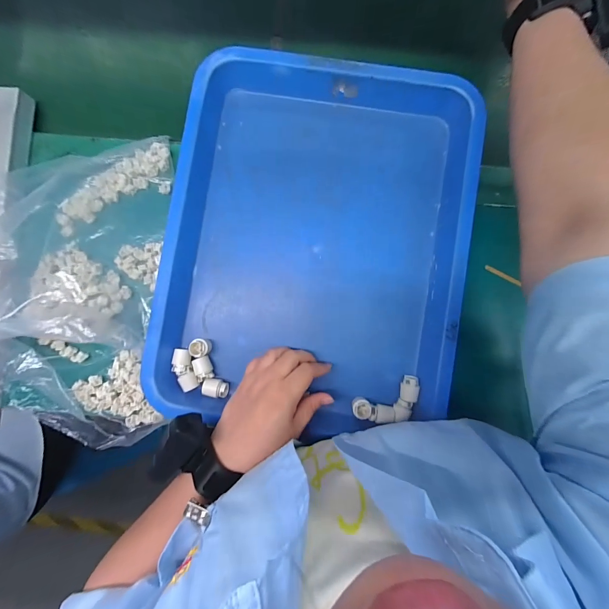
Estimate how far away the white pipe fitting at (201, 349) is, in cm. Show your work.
Endpoints: (187, 348), (211, 348)
Real size ≈ 2.8 cm
Size in the image = 211 - 187 = 24 px
Focal length ≈ 290 px
Depth = focal length · real size / size in the image = 290 · 2.8 / 24 = 33.8 cm
